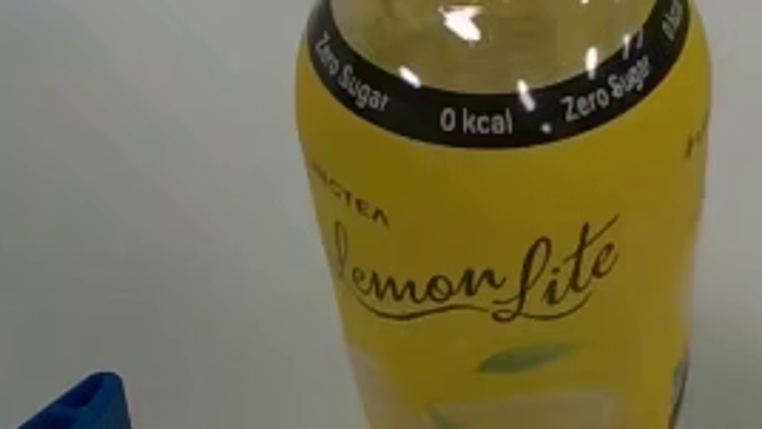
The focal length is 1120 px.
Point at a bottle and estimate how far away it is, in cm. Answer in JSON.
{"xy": [501, 134], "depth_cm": 14.4}
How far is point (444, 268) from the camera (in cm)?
15.5
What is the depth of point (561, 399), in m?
0.176
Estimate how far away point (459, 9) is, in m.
0.143
